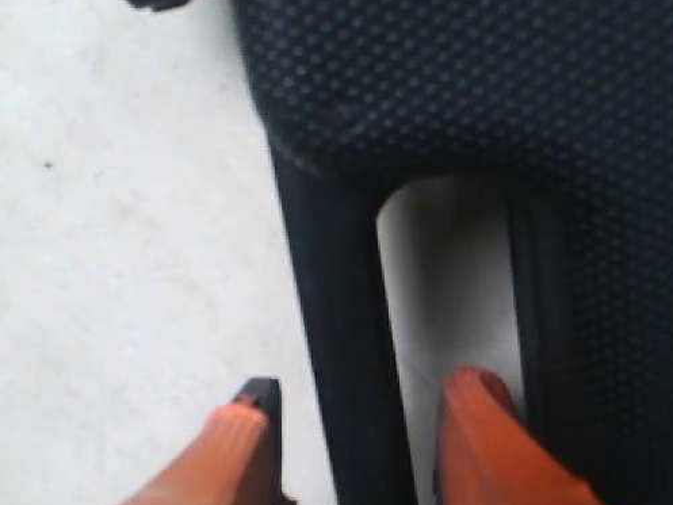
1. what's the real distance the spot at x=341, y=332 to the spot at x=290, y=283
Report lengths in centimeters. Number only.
4.9
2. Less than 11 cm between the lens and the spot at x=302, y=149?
yes
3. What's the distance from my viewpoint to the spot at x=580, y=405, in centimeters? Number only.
8.9
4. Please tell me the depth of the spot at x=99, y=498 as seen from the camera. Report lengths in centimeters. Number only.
16.2
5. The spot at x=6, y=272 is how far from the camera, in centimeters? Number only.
14.5
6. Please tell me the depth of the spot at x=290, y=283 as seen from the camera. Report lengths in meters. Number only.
0.139
